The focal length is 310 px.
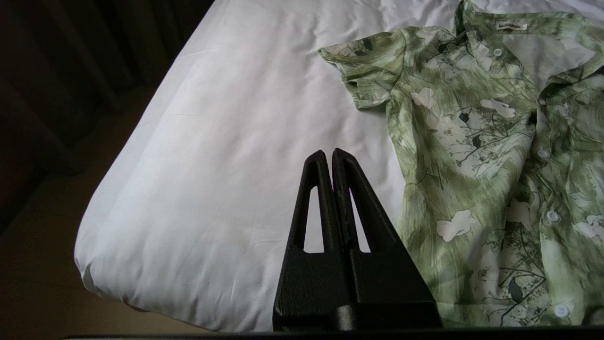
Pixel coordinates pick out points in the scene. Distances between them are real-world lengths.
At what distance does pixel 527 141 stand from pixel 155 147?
1.518 feet

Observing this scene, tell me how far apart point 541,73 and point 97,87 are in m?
1.35

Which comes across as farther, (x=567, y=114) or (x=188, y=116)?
(x=567, y=114)

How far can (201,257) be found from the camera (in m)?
0.29

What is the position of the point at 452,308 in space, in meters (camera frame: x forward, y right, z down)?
(0.291, 0.145, 0.128)

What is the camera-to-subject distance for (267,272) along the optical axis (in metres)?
0.29

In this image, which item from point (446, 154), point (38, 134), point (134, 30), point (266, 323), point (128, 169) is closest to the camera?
point (266, 323)

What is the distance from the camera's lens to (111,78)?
1.28 m

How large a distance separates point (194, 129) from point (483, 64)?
0.49 meters

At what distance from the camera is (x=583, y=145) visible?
0.43m

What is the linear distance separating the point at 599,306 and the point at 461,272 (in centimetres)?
12.6

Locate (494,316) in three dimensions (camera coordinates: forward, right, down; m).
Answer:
(0.294, 0.188, 0.138)

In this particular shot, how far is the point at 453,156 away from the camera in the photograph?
405 mm

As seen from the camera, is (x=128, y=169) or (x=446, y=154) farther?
(x=446, y=154)

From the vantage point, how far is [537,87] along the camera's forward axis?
491 mm

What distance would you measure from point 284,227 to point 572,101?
19.72 inches

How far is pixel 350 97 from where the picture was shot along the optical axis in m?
0.46

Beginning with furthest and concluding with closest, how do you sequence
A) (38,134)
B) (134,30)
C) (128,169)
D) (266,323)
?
(134,30) → (38,134) → (128,169) → (266,323)

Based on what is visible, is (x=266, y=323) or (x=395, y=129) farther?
(x=395, y=129)

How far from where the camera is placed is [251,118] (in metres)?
0.40

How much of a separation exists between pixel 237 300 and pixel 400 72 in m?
0.42

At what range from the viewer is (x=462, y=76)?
0.52m

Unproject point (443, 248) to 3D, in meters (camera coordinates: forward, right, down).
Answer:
(0.310, 0.145, 0.075)
